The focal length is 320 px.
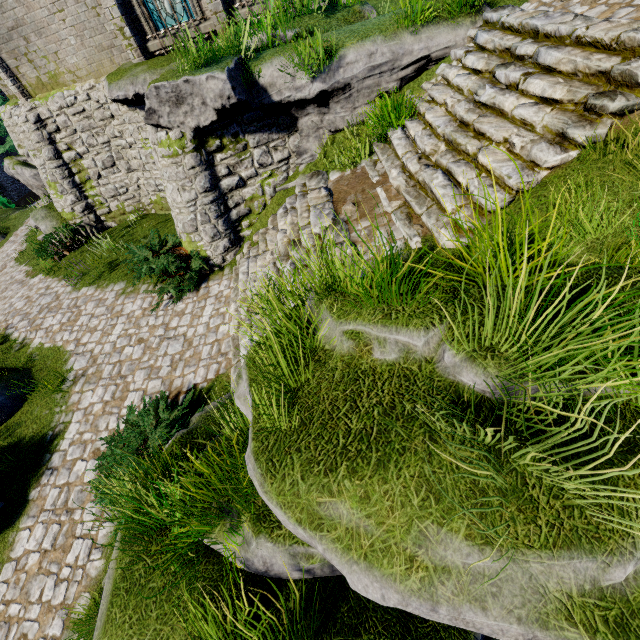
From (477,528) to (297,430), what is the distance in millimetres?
1260

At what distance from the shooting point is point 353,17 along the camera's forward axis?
772 cm

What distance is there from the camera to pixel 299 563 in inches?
110

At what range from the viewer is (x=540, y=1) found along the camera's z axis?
18.4ft

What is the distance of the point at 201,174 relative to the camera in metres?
8.00

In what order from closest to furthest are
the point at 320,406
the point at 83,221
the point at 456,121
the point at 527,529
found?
the point at 527,529 < the point at 320,406 < the point at 456,121 < the point at 83,221

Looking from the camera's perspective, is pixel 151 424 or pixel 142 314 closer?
pixel 151 424

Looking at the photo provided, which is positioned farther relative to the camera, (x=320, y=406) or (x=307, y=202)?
(x=307, y=202)

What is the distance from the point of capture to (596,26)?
4.21 meters

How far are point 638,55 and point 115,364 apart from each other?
1069 centimetres

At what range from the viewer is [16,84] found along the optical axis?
1104 cm

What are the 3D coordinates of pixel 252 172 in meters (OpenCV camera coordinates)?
(-1.78, -3.89, 8.45)

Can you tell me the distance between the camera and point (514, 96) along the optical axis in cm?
485

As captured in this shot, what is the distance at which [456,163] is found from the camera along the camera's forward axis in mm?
5043

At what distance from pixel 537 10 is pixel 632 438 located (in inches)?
284

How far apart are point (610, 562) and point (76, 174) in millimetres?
17031

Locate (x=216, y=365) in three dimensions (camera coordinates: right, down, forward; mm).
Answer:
(-2215, 974, 6848)

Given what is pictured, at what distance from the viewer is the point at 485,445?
188cm

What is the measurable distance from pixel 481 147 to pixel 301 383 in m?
4.65

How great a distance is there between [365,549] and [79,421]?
7829 millimetres

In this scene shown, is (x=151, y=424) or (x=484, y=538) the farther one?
(x=151, y=424)

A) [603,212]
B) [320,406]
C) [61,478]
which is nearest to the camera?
[320,406]

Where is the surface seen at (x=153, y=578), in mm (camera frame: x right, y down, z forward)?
(-1613, 2504, 3100)
